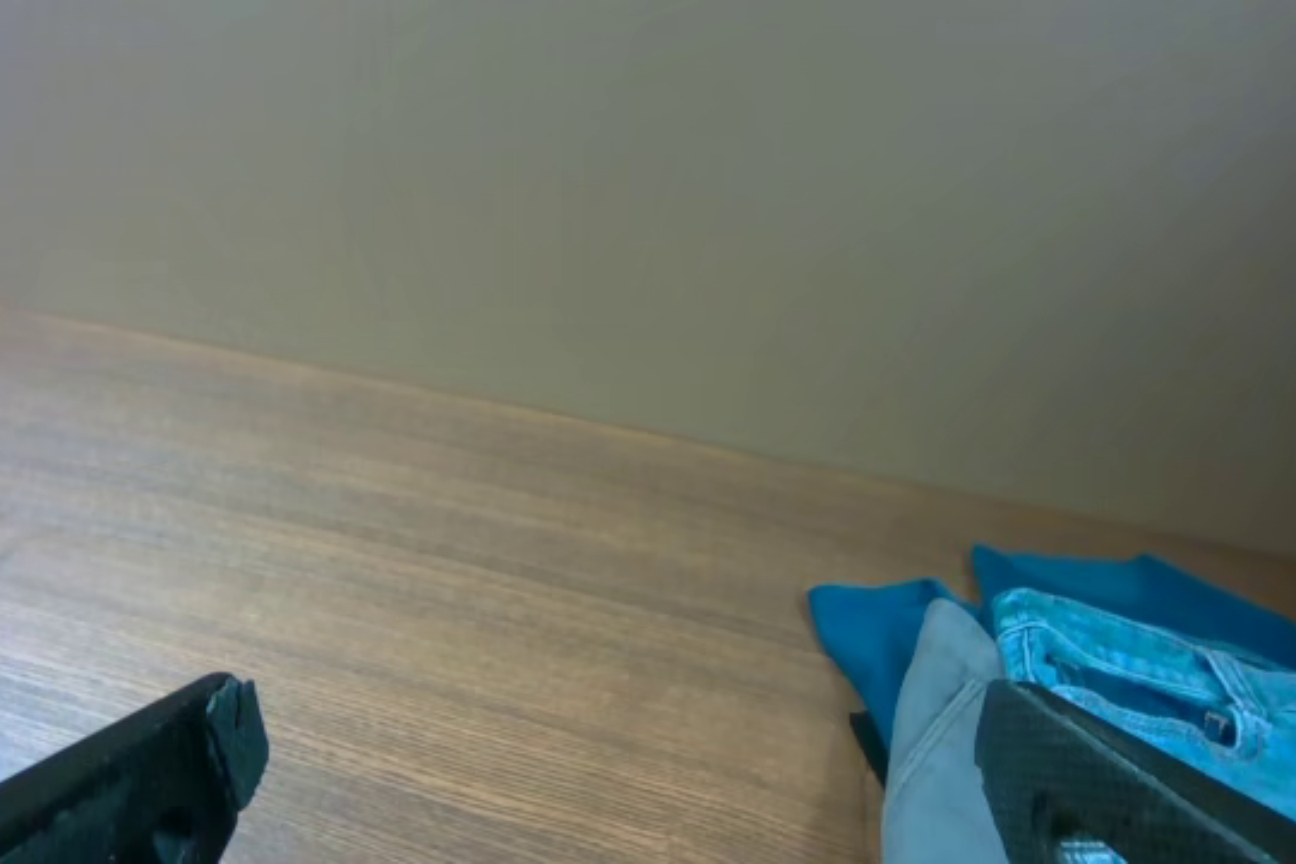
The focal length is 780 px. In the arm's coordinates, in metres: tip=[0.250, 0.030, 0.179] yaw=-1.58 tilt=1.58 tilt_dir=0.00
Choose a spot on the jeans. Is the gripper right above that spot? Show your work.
Jeans: at (1287, 733)
Going straight down, the gripper lands: below the picture
Error right in the picture: about 0.316 m
Error up in the picture: about 0.190 m
Picture right, in the arm's axes = (cos(yaw), sin(yaw)) = (cos(-1.58), sin(-1.58)) = (-0.009, -1.000)
Picture up, in the arm's axes = (-sin(yaw), cos(yaw)) = (1.000, -0.009)
Move = error right * picture right + error up * picture up = 0.316 * (-0.009, -1.000) + 0.190 * (1.000, -0.009) = (0.187, -0.318) m
New position = tip + move = (0.250, 0.030) + (0.187, -0.318) = (0.437, -0.288) m
Distance to move = sqrt(0.187^2 + (-0.318)^2) = 0.369 m
Lined up (within 0.02 m)? 0.369 >= 0.02, so no
